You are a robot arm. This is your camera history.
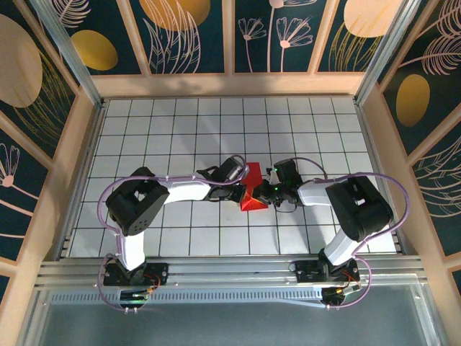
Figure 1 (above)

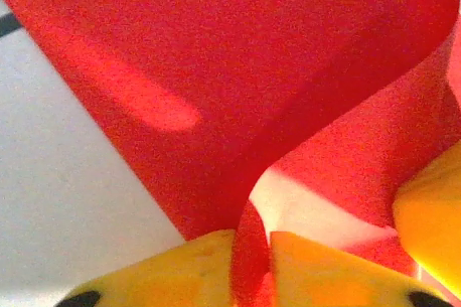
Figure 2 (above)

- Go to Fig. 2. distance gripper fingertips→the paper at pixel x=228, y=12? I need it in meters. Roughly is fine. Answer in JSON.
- {"estimate_m": 0.06}
